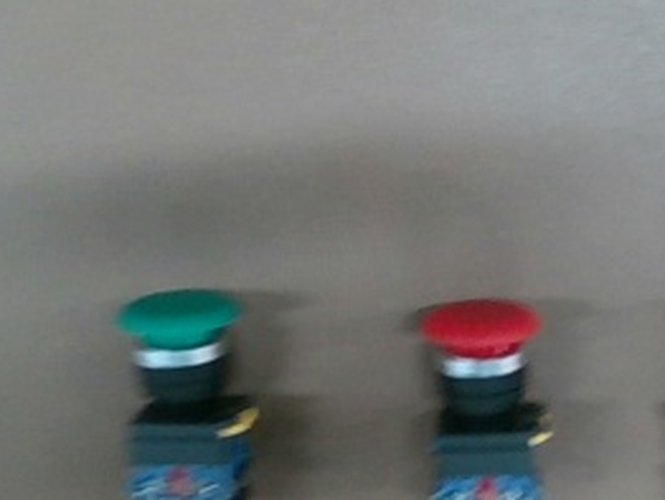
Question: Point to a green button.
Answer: (184, 412)

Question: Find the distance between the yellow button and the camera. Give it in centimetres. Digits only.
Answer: no yellow button visible

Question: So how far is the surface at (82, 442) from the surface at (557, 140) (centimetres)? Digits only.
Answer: 20.2

